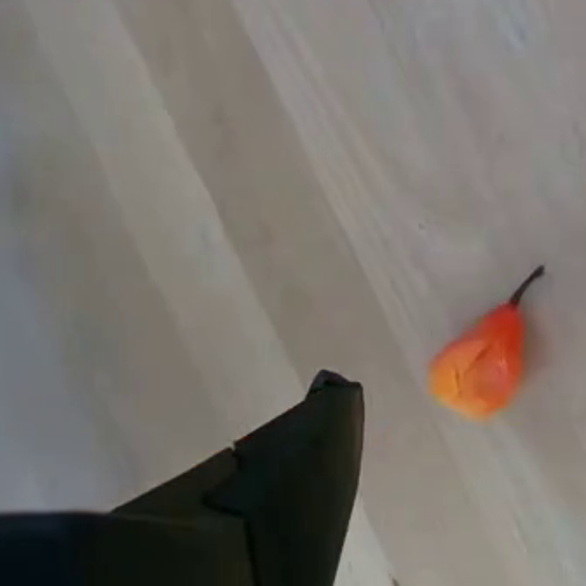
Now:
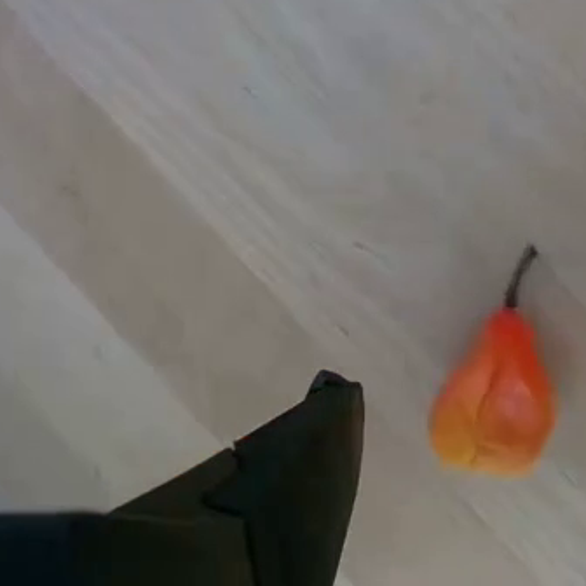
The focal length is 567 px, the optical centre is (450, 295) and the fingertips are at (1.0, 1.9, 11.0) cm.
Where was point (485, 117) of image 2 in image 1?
[537, 164]
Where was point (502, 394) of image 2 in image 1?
[486, 364]
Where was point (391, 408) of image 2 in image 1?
[408, 347]
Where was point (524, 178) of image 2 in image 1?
[551, 217]
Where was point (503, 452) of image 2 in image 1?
[475, 401]
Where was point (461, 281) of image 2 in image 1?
[485, 275]
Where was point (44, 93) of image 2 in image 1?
[223, 37]
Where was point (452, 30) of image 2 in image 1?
[531, 92]
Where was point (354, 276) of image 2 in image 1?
[411, 248]
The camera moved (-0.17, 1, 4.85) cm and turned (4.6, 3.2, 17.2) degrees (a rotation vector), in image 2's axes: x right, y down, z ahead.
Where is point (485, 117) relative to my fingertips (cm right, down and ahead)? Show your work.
In image 1: (537, 164)
Lens distortion: small
Without the rotation = (537, 164) rotated by (-4.6, -3.2, -17.2) degrees = (469, 196)
Shift in y = 196 - 117 = 79 px
Pixels from centre = 196 - 295 = -99 px
Depth = (focal length * move down - pixels from centre * move ahead) / shift = (567 * 1 - (-99) * 4.85) / 79 = (567 - (-480.15)) / 79 = 1047.15 / 79 = 13.3 cm
Right of the camera = (x - centre x) * depth / focal length = (485 - 450) * 13.3 / 567 = 0.8 cm
Down from the camera = (y - centre y) * depth / focal length = (117 - 295) * 13.3 / 567 = -4.2 cm
From the fingertips = (right, down, depth) - fingertips = (0.8, -4.2, 13.3) - (1.0, 1.9, 11.0) = (-0.2, -6.1, 2.3) cm
Between the fingers? no
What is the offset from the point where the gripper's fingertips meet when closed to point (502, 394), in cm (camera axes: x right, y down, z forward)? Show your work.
In image 1: (486, 364)
Lens distortion: small
Without the rotation = (486, 364) rotated by (-4.6, -3.2, -17.2) degrees = (481, 401)
Shift in x = 481 - 502 = -21 px
Pixels from centre = 481 - 450 = 31 px
Depth = (focal length * move right - pixels from centre * move ahead) / shift = (567 * (-0.17) - 31 * 4.85) / (-21) = (-96.39 - 150.35) / (-21) = -246.74 / (-21) = 11.7 cm
Right of the camera = (x - centre x) * depth / focal length = (502 - 450) * 11.7 / 567 = 1.1 cm
Down from the camera = (y - centre y) * depth / focal length = (394 - 295) * 11.7 / 567 = 2.0 cm
From the fingertips = (right, down, depth) - fingertips = (1.1, 2.0, 11.7) - (1.0, 1.9, 11.0) = (0.1, 0.1, 0.7) cm
Between the fingers? maybe
